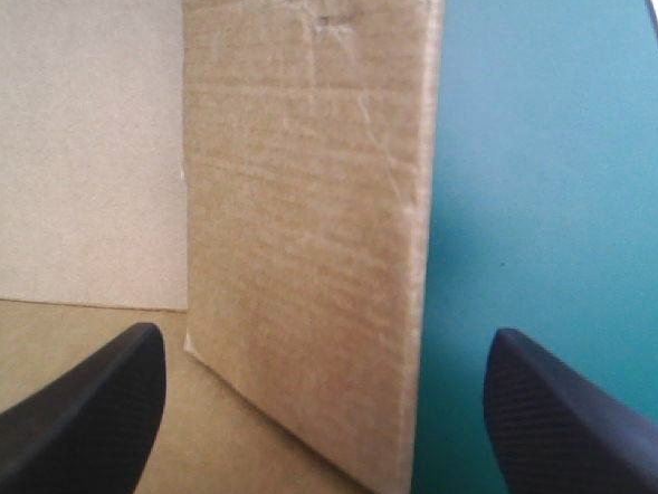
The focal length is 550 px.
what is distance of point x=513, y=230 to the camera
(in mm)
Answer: That's 207 millimetres.
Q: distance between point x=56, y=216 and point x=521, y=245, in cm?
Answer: 19.2 centimetres or so.
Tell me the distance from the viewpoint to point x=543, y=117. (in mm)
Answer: 202 millimetres from the camera.
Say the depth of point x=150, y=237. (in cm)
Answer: About 23.5 centimetres from the camera.
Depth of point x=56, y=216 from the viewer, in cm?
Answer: Somewhere near 23.8 centimetres.
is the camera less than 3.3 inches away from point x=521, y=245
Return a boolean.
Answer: false
